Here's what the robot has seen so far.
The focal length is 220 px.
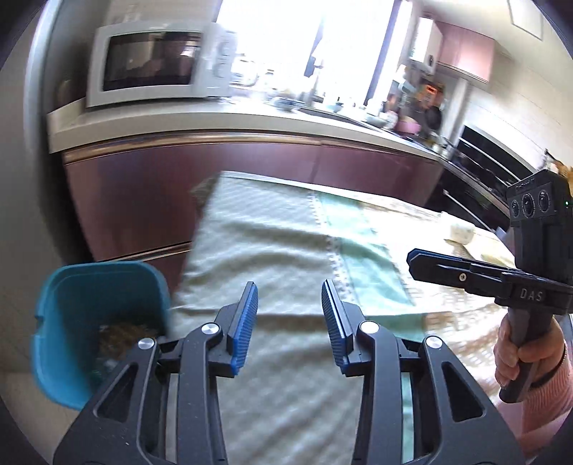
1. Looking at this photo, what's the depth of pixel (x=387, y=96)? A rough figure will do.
Its depth is about 142cm.
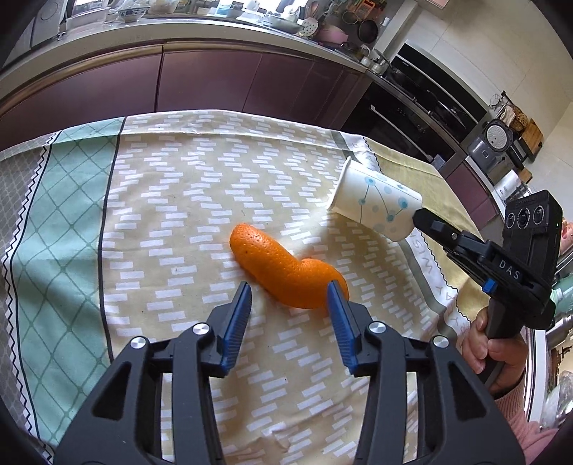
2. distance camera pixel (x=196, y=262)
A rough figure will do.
Pixel (x=196, y=262) sits about 13cm away.
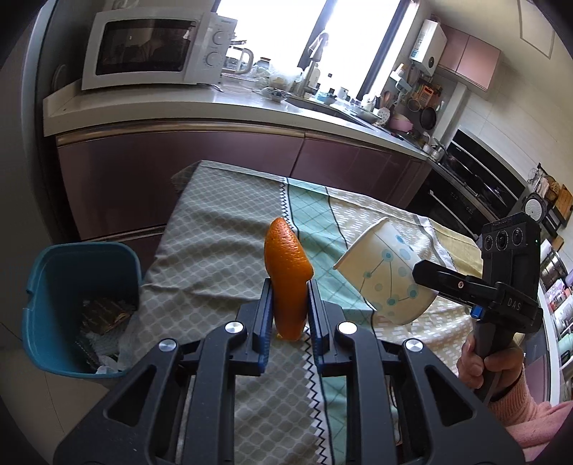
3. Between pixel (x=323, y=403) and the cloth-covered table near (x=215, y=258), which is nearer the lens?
Pixel (x=323, y=403), it seems.
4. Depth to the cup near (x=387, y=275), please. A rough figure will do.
16cm, roughly.
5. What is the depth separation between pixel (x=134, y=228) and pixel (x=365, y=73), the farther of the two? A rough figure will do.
The gap is 87cm.
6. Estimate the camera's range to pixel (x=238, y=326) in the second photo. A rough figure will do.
The camera is 9cm from pixel (x=238, y=326) in the second photo.
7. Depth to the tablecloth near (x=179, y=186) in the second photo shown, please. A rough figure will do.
I'd estimate 15cm.
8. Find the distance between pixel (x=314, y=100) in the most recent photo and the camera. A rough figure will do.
Somewhere near 110cm.
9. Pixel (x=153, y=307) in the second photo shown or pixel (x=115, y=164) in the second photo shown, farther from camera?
Pixel (x=115, y=164) in the second photo shown, it's more distant.
